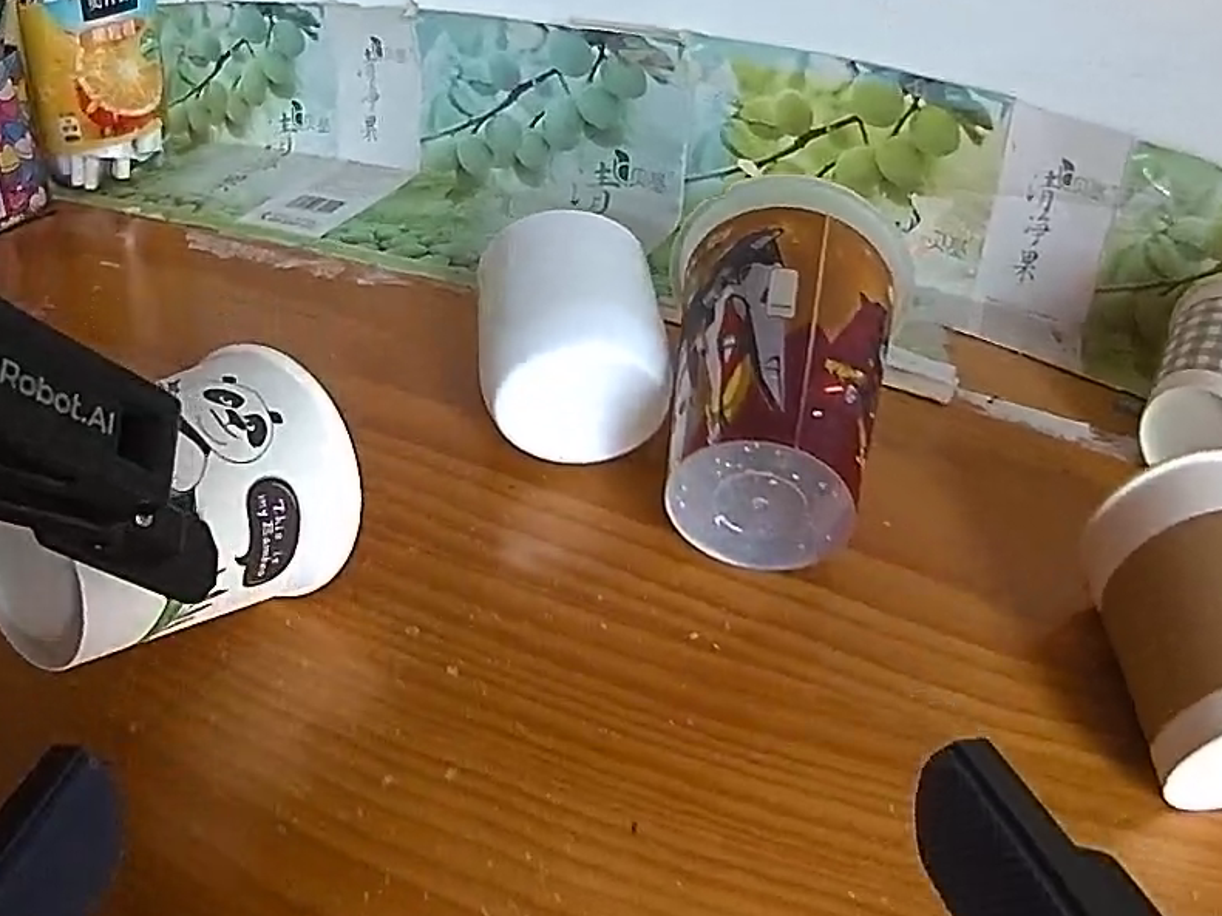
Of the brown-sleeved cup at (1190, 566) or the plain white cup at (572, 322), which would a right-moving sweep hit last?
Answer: the brown-sleeved cup
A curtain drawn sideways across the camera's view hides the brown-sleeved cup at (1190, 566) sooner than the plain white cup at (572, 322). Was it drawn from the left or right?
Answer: right
